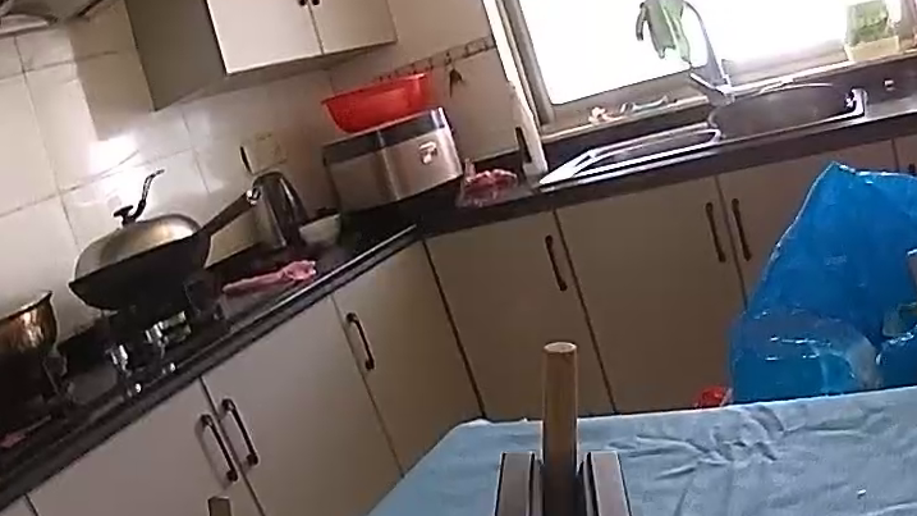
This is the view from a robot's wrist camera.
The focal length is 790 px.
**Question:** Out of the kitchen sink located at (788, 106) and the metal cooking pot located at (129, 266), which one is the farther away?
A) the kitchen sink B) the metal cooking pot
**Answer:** A

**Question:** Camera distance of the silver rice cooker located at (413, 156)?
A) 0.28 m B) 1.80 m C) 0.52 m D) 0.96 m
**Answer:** B

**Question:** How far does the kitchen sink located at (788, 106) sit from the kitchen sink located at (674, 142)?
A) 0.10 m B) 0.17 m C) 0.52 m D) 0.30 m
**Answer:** D

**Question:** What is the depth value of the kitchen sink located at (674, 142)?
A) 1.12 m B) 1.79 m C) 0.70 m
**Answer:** B

